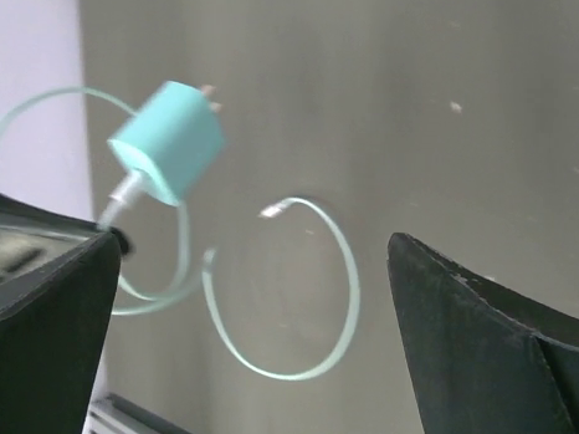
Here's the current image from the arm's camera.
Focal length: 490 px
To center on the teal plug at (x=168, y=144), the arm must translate left.
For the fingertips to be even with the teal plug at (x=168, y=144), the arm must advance 68 millimetres.
